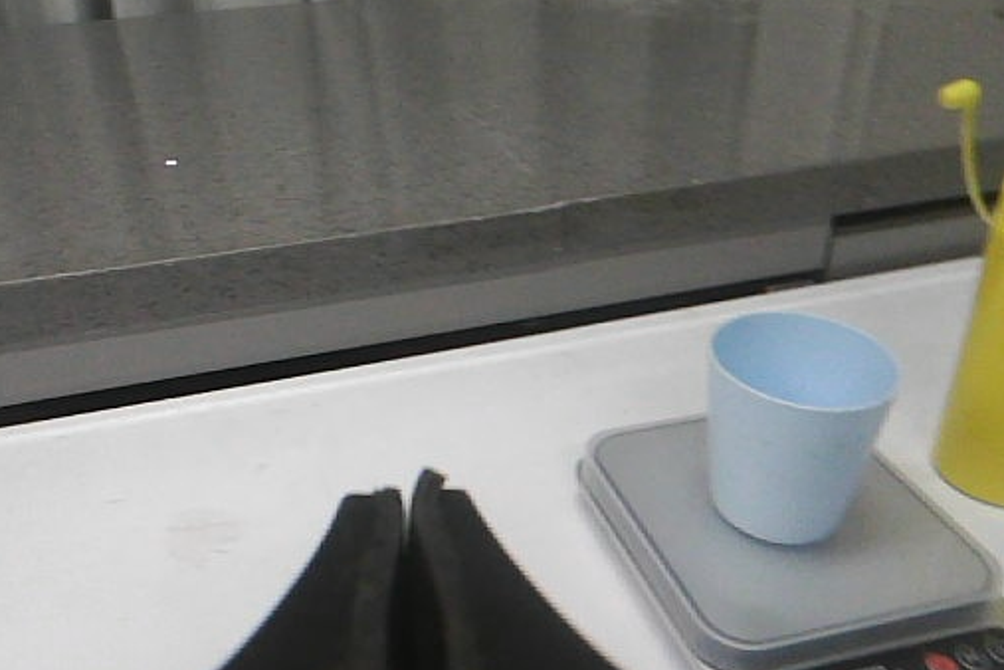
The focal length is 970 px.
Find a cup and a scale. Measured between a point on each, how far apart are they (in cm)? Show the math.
Cup: pixel (801, 383), depth ≈ 44.5 cm
Scale: pixel (862, 657), depth ≈ 40.1 cm
Difference in the image plane ≈ 11.0 cm
Depth difference = 44.5 - 40.1 = 4.4 cm
Straight-line distance = √(difference in the image plane² + depth difference²) = √(11.0² + 4.4²) = 11.8 cm
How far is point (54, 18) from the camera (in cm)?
107.9
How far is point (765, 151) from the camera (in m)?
0.678
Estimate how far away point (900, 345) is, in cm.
63.5
